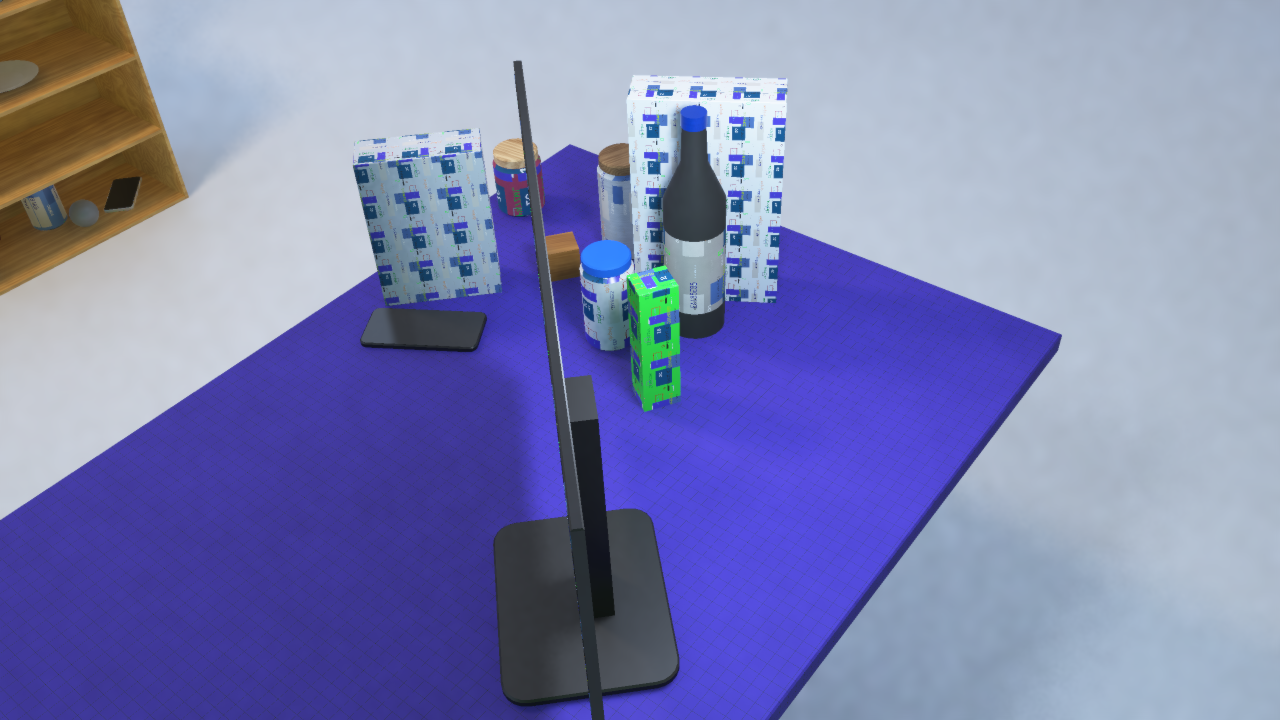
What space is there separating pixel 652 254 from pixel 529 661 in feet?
1.91

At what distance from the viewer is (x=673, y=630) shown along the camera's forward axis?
1108 mm

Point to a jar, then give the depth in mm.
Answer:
(514, 178), 1617 mm

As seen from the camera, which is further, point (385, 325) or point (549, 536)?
point (385, 325)

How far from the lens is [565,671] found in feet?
3.53

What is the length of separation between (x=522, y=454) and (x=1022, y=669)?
95.9 centimetres

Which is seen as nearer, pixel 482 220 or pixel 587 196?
pixel 482 220

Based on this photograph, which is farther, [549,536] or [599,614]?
[549,536]

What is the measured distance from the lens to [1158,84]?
10.379ft

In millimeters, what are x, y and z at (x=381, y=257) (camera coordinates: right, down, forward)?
(-333, -132, 1469)

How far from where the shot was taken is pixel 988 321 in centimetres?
145.2

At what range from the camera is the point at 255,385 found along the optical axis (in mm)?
1412

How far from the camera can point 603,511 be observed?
102.0 cm

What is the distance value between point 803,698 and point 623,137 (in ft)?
5.69

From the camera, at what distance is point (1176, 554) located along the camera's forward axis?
76.72 inches

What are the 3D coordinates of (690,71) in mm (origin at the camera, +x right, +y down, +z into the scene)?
(147, -840, 3323)

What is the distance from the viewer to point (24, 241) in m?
2.77

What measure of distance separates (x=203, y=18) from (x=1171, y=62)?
2988 mm

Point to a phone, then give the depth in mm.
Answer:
(424,330), 1467 mm
